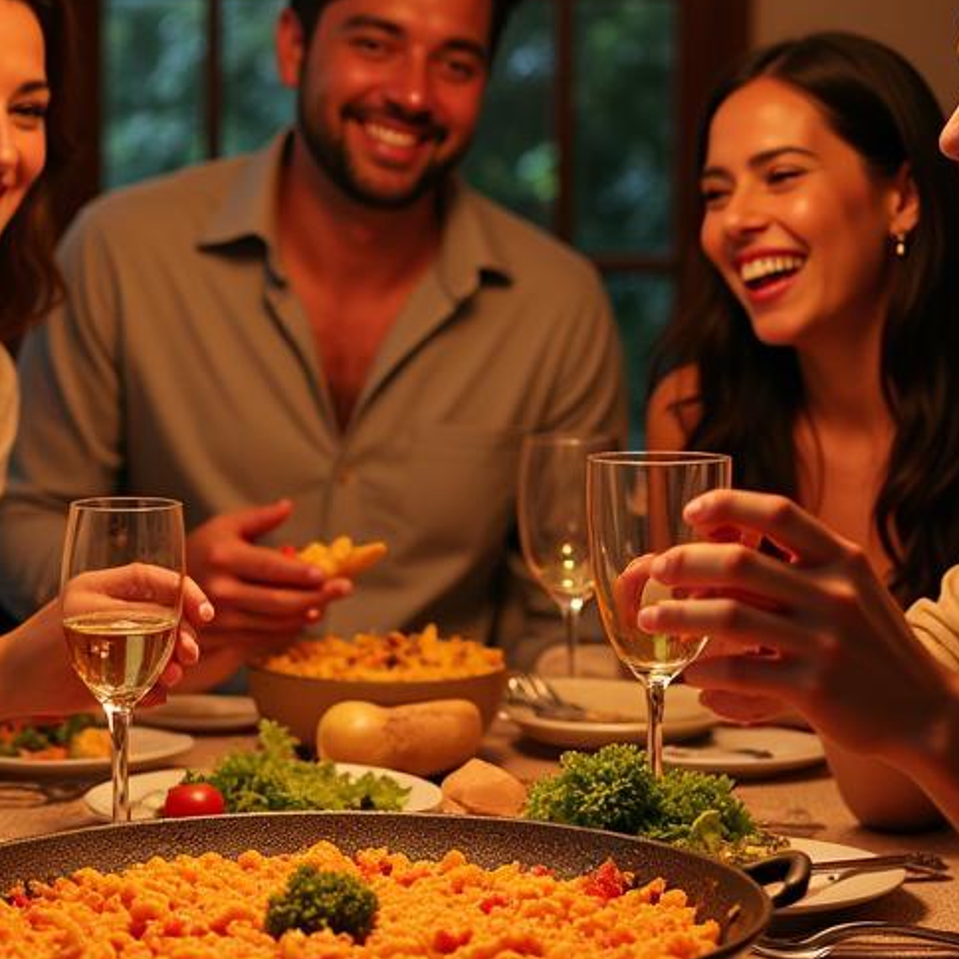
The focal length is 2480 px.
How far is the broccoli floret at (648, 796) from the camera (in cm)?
174.3
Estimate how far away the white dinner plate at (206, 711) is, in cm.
242.6
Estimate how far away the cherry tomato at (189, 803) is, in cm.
180.7
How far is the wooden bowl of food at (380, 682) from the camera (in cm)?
224.6
